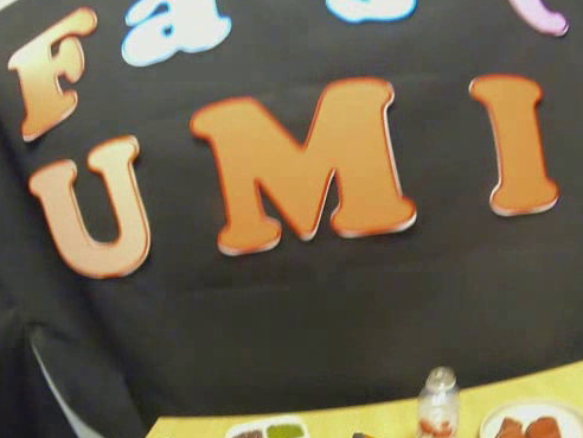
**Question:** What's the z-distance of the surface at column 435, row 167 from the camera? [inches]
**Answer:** 24.6 inches

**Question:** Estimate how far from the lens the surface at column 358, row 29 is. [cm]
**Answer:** 61.0 centimetres

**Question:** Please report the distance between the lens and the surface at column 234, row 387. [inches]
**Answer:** 30.2 inches

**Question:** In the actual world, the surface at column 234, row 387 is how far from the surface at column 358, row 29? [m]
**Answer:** 0.878 metres

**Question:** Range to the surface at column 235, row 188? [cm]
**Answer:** 69.2 centimetres

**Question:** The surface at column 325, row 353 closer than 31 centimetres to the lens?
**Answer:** Nope

